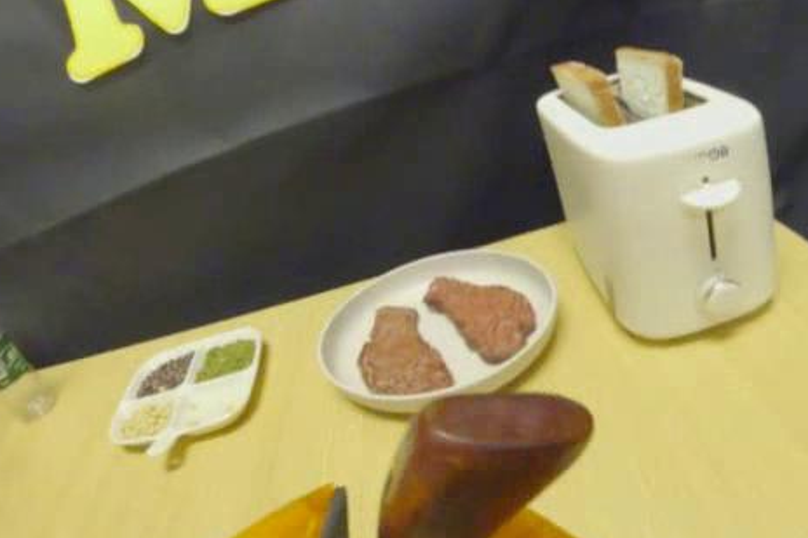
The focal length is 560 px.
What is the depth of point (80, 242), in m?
0.687
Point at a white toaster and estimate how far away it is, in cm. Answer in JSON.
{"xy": [664, 176], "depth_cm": 28.2}
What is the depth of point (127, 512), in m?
0.368
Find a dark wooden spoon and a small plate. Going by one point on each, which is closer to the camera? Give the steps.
Dark wooden spoon: at (495, 446), depth ≈ 7.4 cm
Small plate: at (486, 267), depth ≈ 50.0 cm
Comparison: 7.4 < 50.0
Closer: dark wooden spoon
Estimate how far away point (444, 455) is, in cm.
7.6
